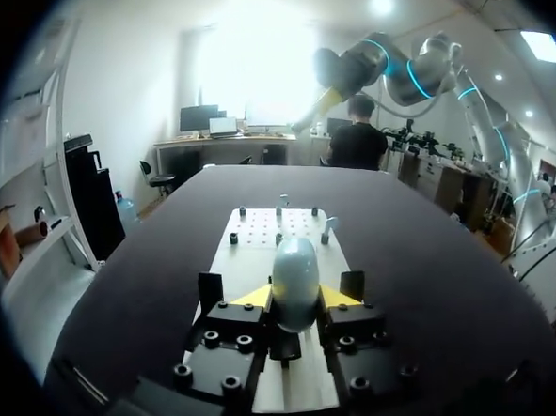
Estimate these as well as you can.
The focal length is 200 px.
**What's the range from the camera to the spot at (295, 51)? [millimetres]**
Depth: 2115 millimetres.

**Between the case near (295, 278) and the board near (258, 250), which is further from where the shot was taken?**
The board is the farther one.

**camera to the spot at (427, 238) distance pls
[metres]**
That's 0.265 metres.

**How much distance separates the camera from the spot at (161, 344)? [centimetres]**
The camera is 11.9 centimetres from the spot at (161, 344).

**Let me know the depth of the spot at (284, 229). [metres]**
It's 0.288 metres away.

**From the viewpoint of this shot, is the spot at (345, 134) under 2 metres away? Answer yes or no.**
yes

